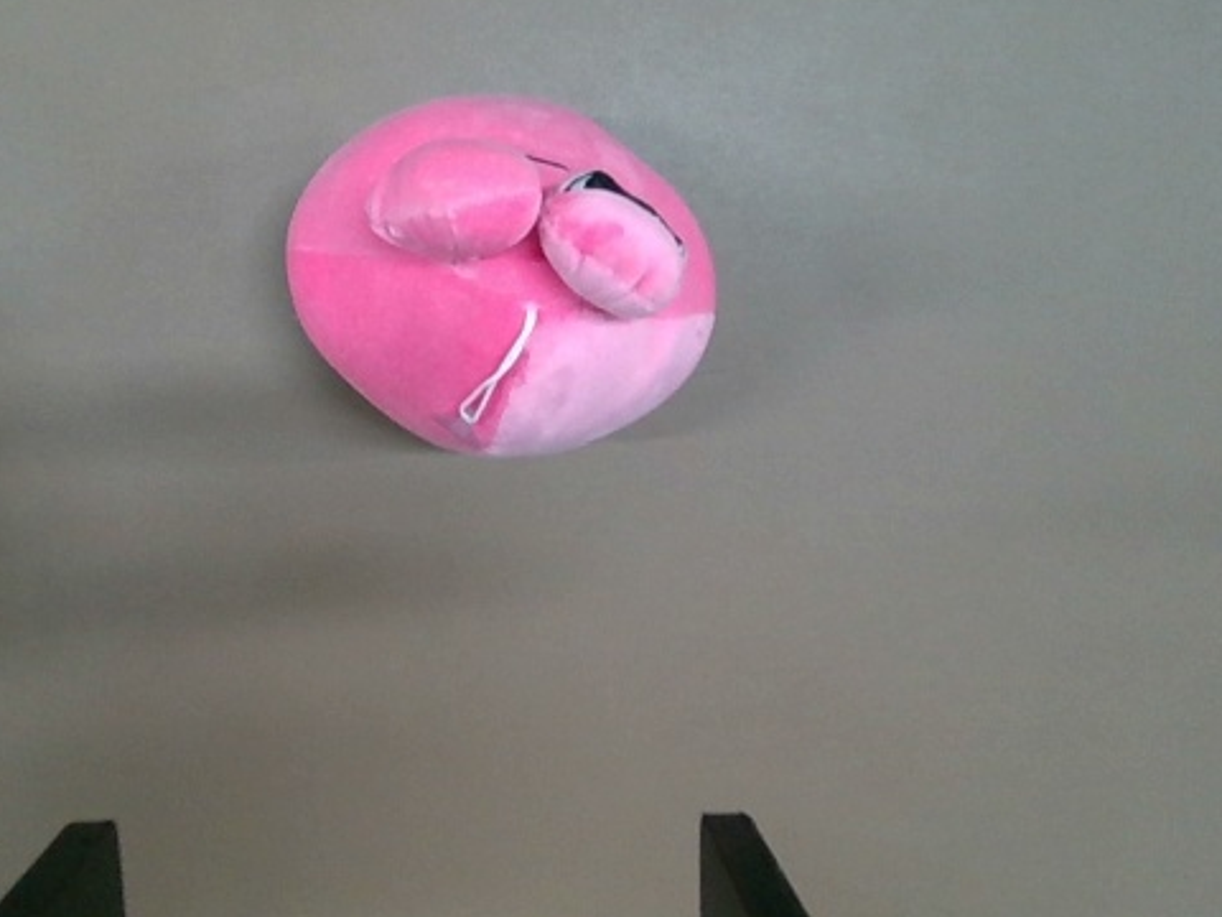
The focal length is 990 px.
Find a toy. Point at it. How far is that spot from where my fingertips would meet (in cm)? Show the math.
Where the fingertips would meet: pixel (412, 834), depth ≈ 16.4 cm
Toy: pixel (497, 281), depth ≈ 35.3 cm
Ahead = object depth - fingertip depth = 35.3 - 16.4 = 18.9 cm
Right of the fingertips ≈ 1.8 cm
Down from the fingertips ≈ -12.9 cm
Total distance = √(ahead² + right² + down²) = √(18.9² + 1.8² + (-12.9)²) = 23.0 cm
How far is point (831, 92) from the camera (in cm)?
48.0
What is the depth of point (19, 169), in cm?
49.2
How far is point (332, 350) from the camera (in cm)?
41.6
